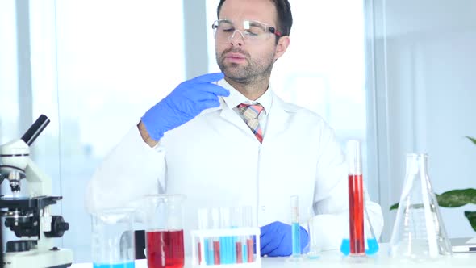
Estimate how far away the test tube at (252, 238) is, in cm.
219.5
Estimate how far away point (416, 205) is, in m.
2.285
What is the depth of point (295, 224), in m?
2.329
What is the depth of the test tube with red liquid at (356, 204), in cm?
225.8
